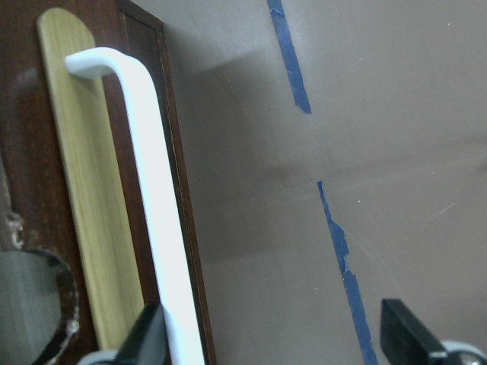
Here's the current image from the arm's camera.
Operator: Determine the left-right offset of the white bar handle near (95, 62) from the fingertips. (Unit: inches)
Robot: left 2.9 inches
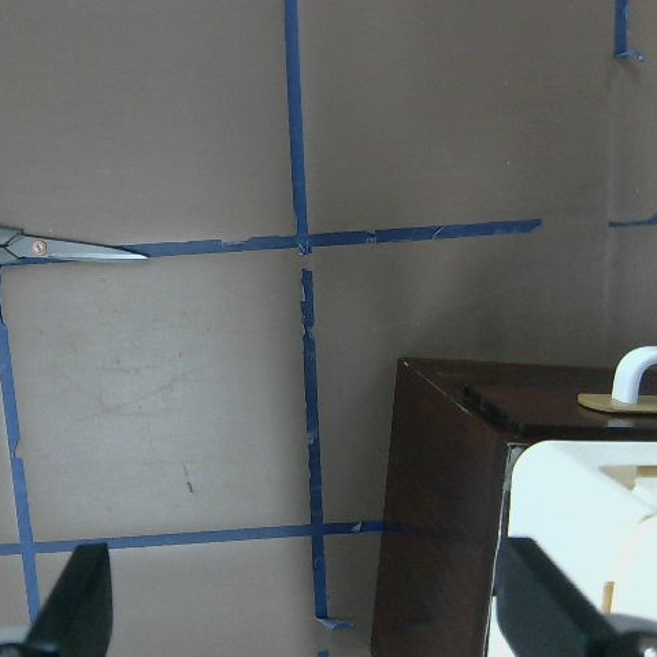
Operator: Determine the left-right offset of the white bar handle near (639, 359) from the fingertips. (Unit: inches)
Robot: right 7.8 inches
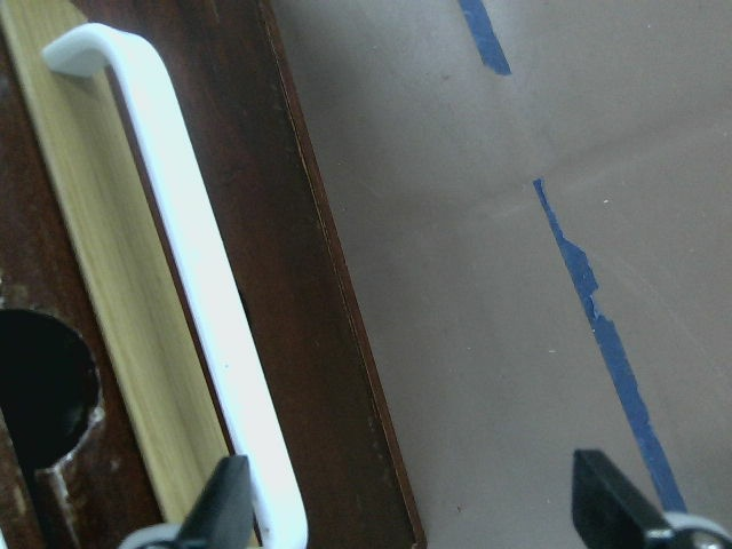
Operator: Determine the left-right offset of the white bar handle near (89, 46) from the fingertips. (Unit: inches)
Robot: left 3.4 inches
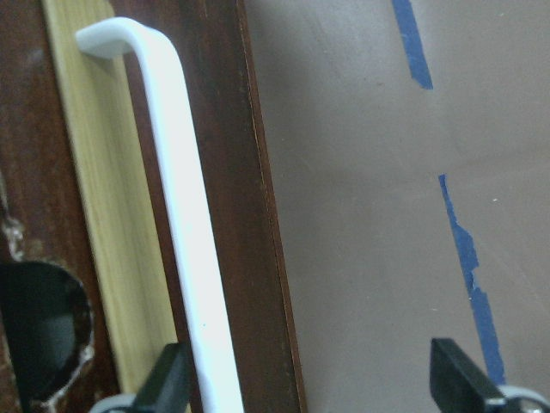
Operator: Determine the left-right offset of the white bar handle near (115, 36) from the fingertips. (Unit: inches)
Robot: left 2.5 inches
